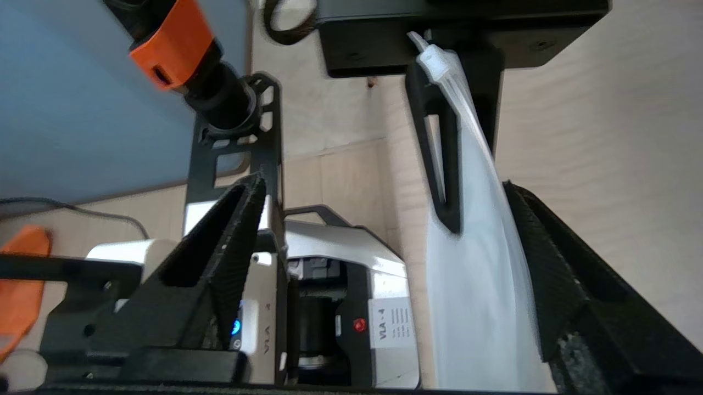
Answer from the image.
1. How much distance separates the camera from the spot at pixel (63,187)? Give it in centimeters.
129.6 centimeters
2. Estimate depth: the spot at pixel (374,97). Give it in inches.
50.5 inches
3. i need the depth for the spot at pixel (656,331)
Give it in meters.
0.067 meters
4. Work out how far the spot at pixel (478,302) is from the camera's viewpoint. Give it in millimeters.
119 millimeters
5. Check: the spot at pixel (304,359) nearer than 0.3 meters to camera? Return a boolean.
false
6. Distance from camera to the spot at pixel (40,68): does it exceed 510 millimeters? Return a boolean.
true
